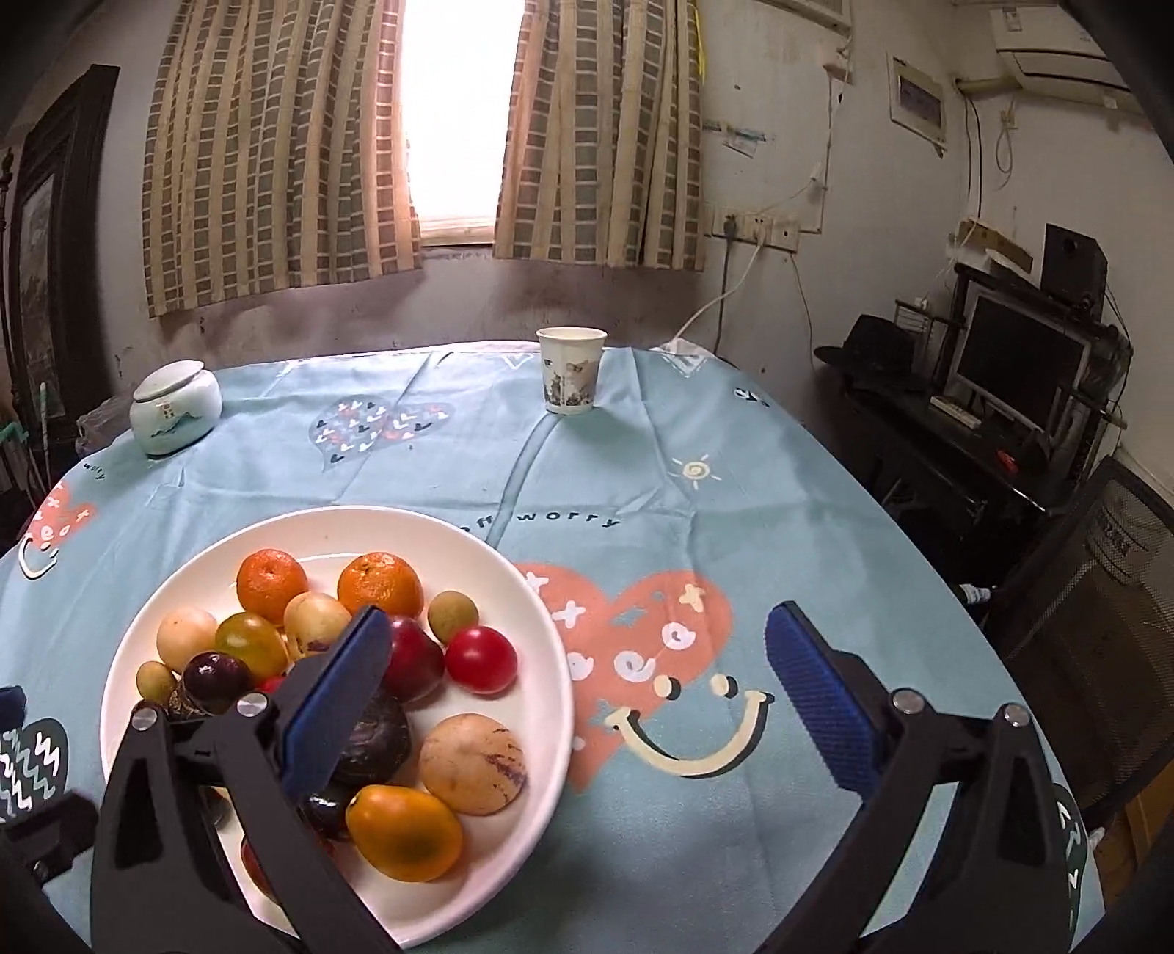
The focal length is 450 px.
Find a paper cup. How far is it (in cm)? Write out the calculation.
Location: (572, 352)
Edges: (543, 370), (598, 370)
Apparent size = 598 − 543 = 55 px
True size ≈ 5.6 cm
Depth = focal length × true size ÷ apparent size = 450 × 5.6 ÷ 55 = 45.8 cm
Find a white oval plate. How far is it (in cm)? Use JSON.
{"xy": [328, 538], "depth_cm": 25.1}
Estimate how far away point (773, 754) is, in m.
0.166
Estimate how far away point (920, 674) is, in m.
0.186
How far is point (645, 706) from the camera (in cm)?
19.5
